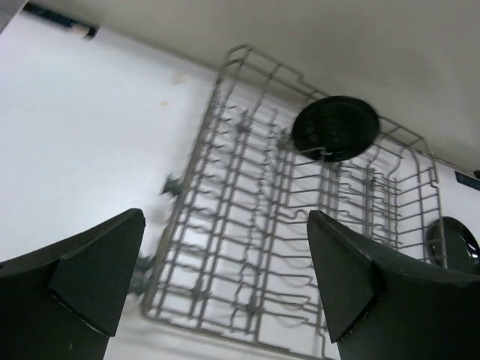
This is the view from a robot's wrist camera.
Which way, left or right, should the black plate at pixel (x=340, y=125) be pushed, as seen from the camera, to bring it to the middle of the picture? left
Would the black plate at pixel (x=340, y=125) survive a crop that discards the left half of the image? yes
